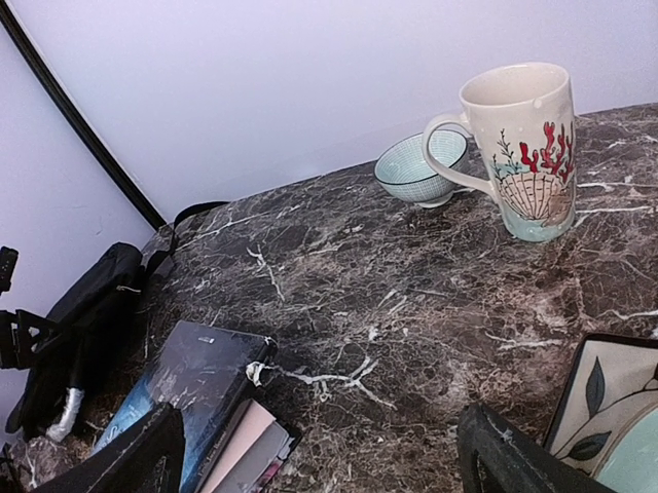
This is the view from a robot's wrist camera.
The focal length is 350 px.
- Estimate depth: the bag at 82,308.
- about 42.0 centimetres
- Estimate depth: the spot at pixel 582,47.
- about 33.3 centimetres
- Estimate depth: the spot at pixel 56,96.
- about 68.2 centimetres
- Estimate depth: the spot at pixel 305,161.
- about 64.3 centimetres
- Estimate depth: the spot at pixel 540,271.
- about 25.7 centimetres
- Estimate depth: the spot at pixel 478,49.
- about 40.0 centimetres
